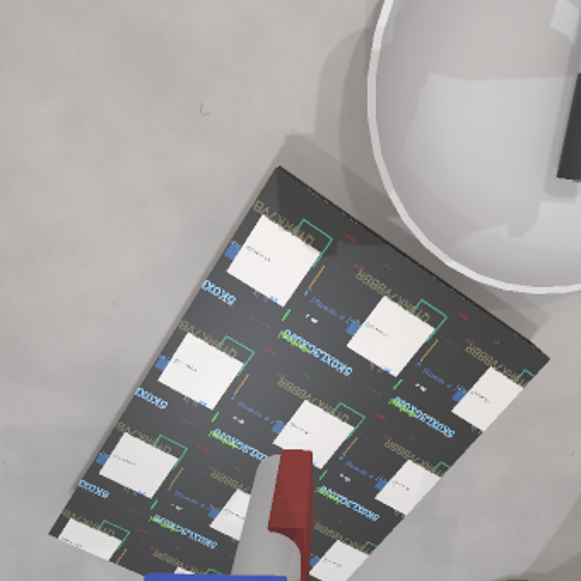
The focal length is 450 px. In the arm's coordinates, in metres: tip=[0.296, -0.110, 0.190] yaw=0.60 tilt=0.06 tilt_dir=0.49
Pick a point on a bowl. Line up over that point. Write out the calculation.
Bowl: pixel (516, 62)
Spot straight below the gripper: (389, 320)
Gap right in the image ~ 0.053 m
Gap up in the image ~ 0.111 m
Image right, in the arm's axes = (cos(yaw), sin(yaw)) = (cos(0.60), sin(0.60)) = (0.825, 0.565)
Image up, in the arm's axes = (-sin(yaw), cos(yaw)) = (-0.565, 0.825)
Move = gap right * image right + gap up * image up = 0.053 * (0.825, 0.565) + 0.111 * (-0.565, 0.825) = (-0.019, 0.122) m
New position = tip + move = (0.296, -0.110) + (-0.019, 0.122) = (0.277, 0.012) m
Distance to move = sqrt((-0.019)**2 + 0.122**2) = 0.123 m
Lined up already (within 0.02 m)? 0.123 >= 0.02, so no
